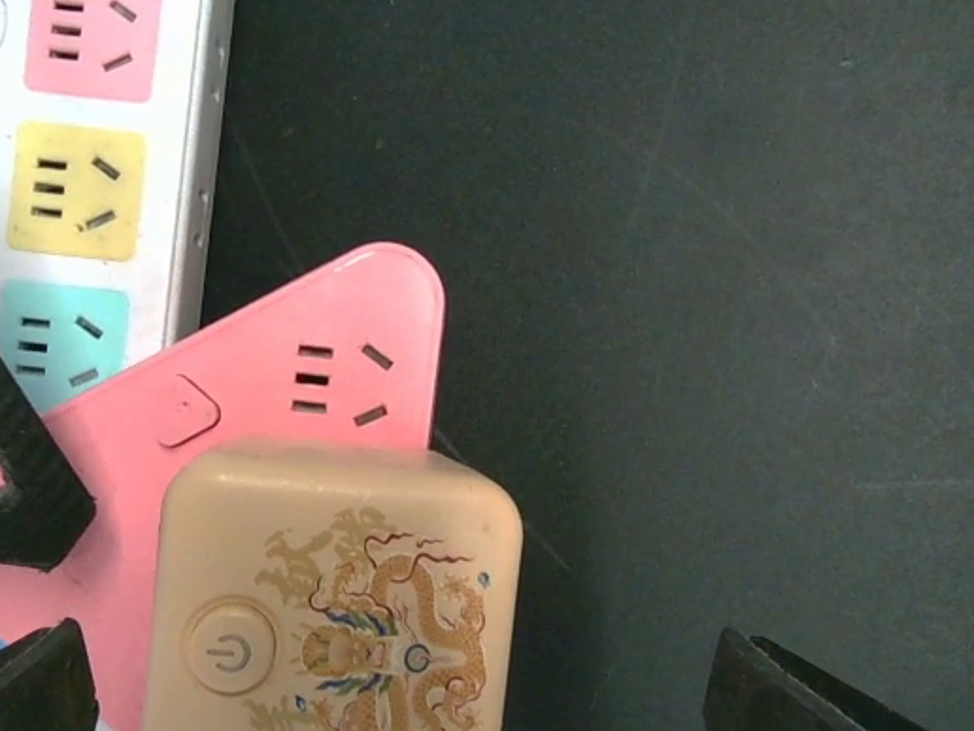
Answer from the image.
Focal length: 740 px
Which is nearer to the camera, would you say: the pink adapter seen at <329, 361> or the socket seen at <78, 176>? The pink adapter
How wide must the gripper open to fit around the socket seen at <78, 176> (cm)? 3.4 centimetres
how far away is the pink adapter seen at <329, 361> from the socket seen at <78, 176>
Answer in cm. 9.0 centimetres
